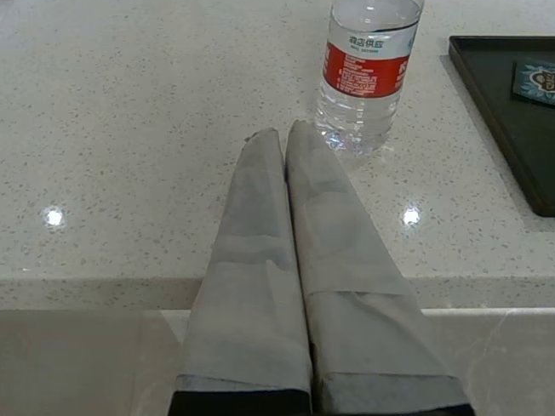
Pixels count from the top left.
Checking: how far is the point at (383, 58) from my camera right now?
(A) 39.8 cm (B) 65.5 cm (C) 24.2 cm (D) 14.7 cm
(A)
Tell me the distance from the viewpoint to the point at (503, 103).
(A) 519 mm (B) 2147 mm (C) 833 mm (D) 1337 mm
(A)
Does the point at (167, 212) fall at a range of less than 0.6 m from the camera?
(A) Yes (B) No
(A)
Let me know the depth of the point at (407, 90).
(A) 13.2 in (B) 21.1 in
(B)
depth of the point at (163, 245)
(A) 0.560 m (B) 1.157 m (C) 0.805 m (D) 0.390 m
(D)
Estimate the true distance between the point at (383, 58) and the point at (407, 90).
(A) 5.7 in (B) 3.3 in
(A)
